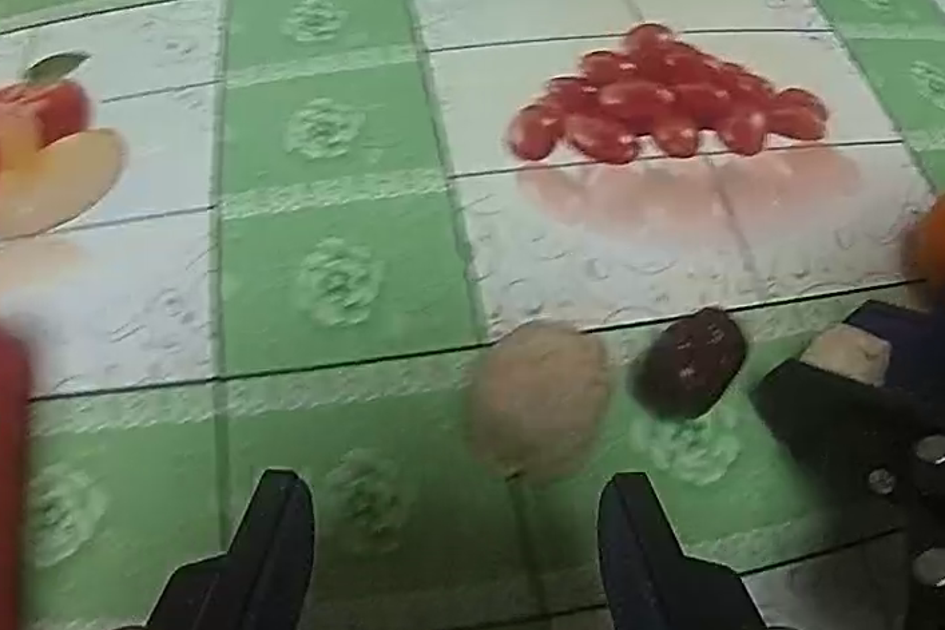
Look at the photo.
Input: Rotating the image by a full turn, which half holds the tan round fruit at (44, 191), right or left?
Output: left
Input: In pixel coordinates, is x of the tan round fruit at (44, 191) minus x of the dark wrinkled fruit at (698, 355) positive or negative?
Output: negative
